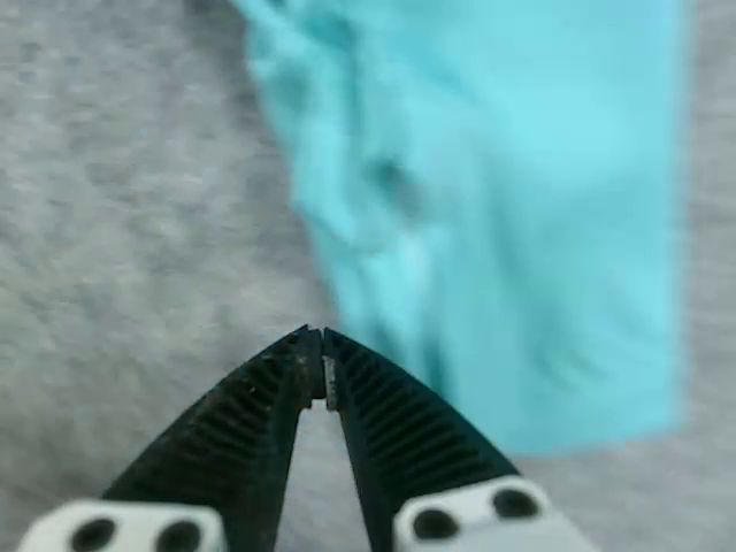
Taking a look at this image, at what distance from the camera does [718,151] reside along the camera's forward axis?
6.79 inches

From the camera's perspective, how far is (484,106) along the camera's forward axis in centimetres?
15.5

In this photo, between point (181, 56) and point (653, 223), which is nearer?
point (181, 56)

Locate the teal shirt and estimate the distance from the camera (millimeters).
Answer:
[518,217], 170 millimeters

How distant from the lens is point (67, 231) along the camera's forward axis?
15.4 cm

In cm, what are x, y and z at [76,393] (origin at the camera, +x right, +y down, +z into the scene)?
(-9.6, 4.2, 17.7)

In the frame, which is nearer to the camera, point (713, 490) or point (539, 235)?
point (539, 235)

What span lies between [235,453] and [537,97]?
0.424 ft

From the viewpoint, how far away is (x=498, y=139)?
0.160 metres

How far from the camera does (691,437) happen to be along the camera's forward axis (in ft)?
0.751

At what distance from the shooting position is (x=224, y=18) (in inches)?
5.38

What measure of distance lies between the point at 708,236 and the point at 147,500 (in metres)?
0.195

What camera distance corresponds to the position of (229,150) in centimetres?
15.0

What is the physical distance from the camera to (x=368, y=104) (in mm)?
151

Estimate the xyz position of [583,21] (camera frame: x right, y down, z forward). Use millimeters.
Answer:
(63, -70, 149)

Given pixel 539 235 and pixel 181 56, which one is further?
pixel 539 235

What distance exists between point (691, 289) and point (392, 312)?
114 mm

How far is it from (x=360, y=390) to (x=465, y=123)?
90 millimetres
